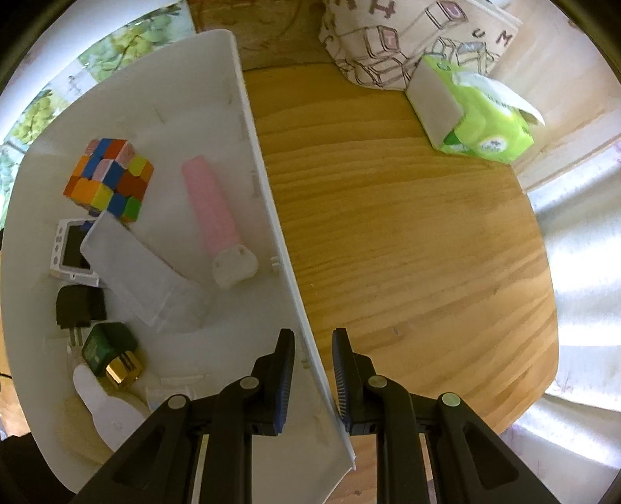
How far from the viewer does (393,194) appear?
0.640 ft

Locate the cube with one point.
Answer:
(109,179)

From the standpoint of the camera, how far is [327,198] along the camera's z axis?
188 millimetres

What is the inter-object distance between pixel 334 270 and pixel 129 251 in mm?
146

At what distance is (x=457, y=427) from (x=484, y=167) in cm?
28.7

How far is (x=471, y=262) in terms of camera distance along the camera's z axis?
19.5 centimetres

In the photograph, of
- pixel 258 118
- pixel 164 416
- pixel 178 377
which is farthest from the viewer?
pixel 258 118

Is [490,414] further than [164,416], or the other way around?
[490,414]

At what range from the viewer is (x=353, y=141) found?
0.663ft

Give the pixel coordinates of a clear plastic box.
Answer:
(134, 271)

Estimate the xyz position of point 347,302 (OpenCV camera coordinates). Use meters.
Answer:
(0.028, 0.037, 0.174)

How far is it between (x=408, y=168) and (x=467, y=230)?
0.08 metres

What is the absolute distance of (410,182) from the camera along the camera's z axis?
0.20 metres

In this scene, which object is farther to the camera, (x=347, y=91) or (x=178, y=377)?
(x=347, y=91)

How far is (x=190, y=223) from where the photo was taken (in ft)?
0.55

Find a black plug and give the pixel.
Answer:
(77, 306)

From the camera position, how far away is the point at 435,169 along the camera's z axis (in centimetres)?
20.8

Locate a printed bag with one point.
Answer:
(408,36)

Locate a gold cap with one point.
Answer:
(123, 370)

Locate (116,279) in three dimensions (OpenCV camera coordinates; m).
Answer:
(-0.125, 0.014, 0.117)

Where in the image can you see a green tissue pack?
[479, 115]

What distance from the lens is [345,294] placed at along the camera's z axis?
0.17m

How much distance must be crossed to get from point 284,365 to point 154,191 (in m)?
0.18
